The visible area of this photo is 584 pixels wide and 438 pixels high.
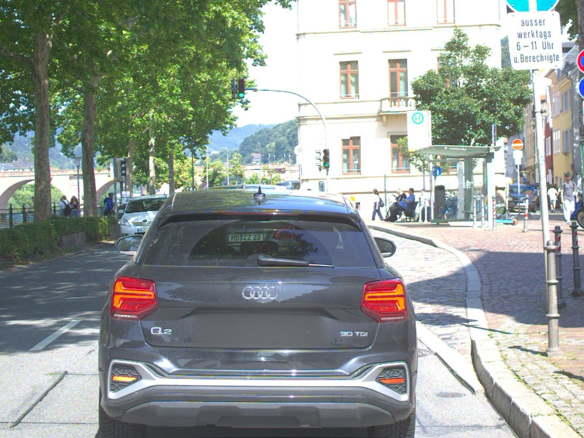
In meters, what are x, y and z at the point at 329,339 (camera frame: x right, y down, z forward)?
(0.19, 0.61, 6.33)

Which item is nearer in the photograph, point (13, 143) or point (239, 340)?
point (239, 340)

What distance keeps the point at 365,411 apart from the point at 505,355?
3907 mm

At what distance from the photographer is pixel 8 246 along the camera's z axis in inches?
1109

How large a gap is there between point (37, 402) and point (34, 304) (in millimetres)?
8848

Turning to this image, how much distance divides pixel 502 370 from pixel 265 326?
11.6 ft

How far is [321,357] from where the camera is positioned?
628 cm

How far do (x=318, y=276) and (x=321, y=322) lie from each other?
0.77 ft

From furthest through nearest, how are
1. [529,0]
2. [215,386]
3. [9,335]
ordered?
1. [9,335]
2. [529,0]
3. [215,386]

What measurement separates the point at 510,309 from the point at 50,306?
6.39 m

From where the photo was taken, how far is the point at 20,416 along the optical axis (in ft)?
27.1

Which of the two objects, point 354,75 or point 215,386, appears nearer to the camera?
point 215,386

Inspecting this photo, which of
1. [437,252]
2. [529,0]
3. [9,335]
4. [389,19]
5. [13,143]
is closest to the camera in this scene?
[529,0]

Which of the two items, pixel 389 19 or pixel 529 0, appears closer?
pixel 529 0

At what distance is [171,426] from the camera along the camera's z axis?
6336 millimetres

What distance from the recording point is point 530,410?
783cm

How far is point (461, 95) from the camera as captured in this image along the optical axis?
142ft

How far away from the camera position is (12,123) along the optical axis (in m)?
47.9

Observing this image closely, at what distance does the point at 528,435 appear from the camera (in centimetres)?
769

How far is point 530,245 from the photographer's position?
25.6m

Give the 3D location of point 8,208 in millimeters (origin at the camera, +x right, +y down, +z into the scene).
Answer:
(-10748, -407, 47221)

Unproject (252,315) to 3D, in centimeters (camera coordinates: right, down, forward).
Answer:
(-20, 49, 635)

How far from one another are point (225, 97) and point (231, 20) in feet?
113
